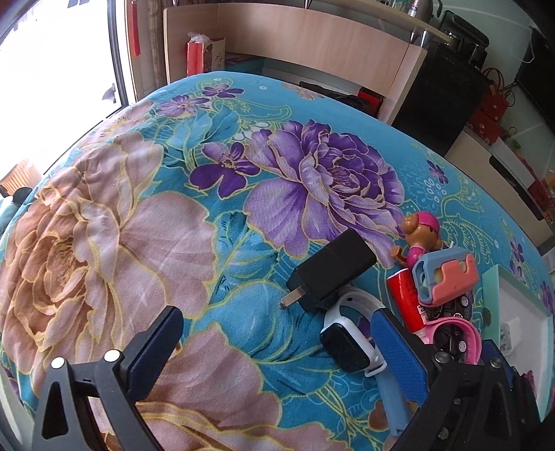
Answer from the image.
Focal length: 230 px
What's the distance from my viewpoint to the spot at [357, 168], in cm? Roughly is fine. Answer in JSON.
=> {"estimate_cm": 25}
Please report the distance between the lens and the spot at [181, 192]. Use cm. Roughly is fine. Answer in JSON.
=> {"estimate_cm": 19}
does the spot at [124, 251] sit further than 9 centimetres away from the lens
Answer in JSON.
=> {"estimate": true}
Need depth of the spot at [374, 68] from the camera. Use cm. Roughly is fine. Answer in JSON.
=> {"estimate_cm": 98}
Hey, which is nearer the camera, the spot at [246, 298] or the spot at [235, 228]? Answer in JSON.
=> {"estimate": "spot at [246, 298]"}
